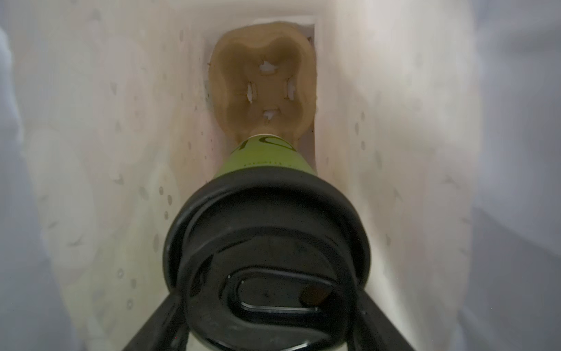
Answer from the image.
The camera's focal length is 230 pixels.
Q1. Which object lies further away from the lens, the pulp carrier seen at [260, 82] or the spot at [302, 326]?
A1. The pulp carrier seen at [260, 82]

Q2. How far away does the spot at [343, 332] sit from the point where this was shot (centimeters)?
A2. Around 8.4 cm

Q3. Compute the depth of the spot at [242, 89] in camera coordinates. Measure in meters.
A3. Around 0.202 m

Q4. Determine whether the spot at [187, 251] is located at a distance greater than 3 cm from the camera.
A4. Yes

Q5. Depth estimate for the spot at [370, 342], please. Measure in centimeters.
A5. Around 7.6 cm

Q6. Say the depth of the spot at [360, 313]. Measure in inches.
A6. Around 3.2 in

